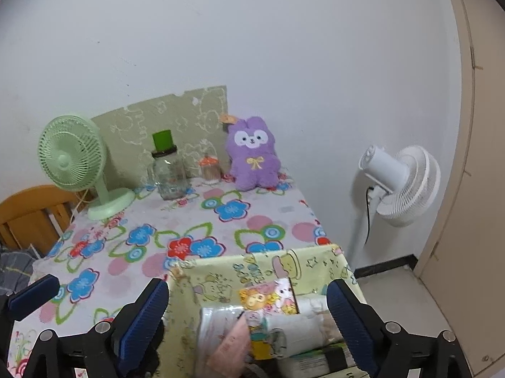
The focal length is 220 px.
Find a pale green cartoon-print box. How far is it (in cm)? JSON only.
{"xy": [199, 284], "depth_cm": 25.6}
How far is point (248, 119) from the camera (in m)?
0.602
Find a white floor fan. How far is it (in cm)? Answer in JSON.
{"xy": [407, 178], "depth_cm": 54.0}
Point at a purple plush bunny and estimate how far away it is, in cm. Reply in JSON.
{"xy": [255, 164], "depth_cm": 55.5}
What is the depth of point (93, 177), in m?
0.466
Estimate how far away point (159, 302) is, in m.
0.096
